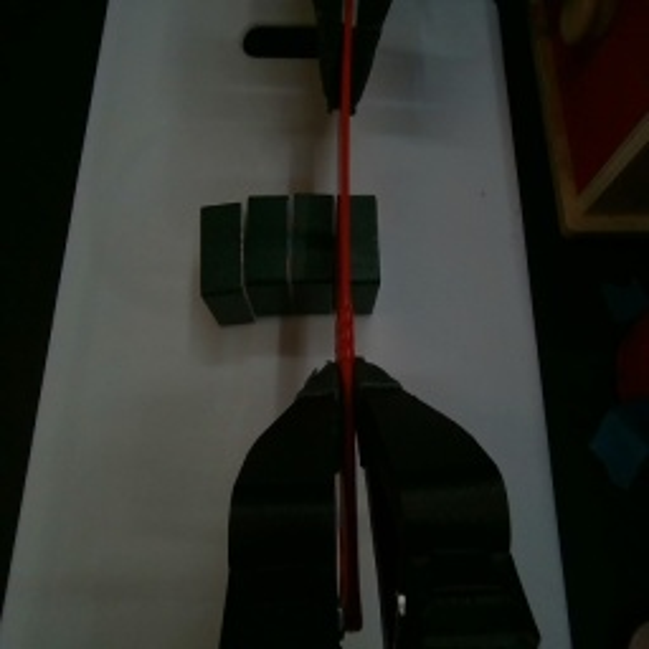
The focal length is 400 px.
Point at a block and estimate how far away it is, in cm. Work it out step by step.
Position in the image: (219, 262)
Opposite edges: (200, 267), (238, 263)
Apparent size = sqrt((238 - 200)^2 + (267 - 263)^2) = 38 px
Physical size ≈ 1.8 cm
Distance from the camera = focal length * physical size / apparent size = 400 * 1.8 / 38 = 18.9 cm
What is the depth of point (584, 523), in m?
0.20
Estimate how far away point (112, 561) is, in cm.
19.5
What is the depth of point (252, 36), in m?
0.27
